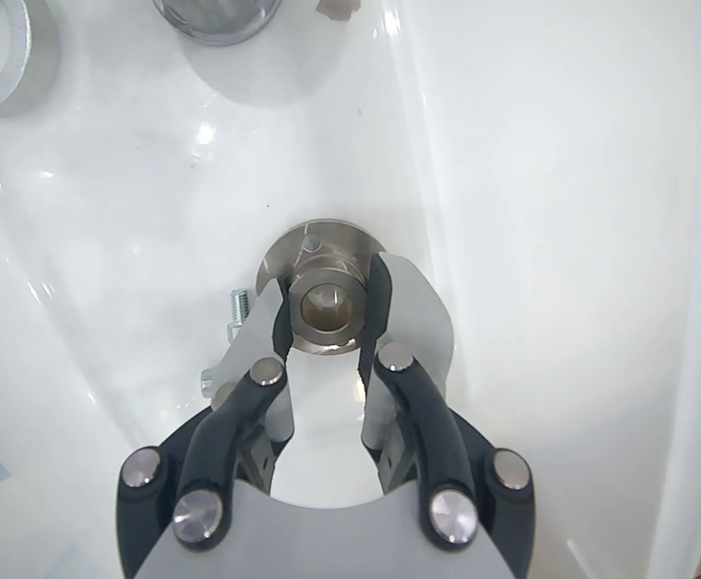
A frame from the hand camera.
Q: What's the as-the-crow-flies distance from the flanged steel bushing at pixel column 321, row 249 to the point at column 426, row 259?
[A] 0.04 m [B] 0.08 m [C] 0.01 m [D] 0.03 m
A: A
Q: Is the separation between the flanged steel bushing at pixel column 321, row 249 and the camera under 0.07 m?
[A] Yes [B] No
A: B
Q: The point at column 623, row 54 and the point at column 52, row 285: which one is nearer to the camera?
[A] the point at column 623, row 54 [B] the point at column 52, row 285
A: A
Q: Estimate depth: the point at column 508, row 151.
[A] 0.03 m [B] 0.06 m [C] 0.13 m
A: C
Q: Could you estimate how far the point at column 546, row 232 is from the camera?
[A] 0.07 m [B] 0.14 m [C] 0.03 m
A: B
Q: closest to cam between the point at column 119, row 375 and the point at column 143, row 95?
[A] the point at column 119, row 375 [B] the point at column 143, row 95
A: B
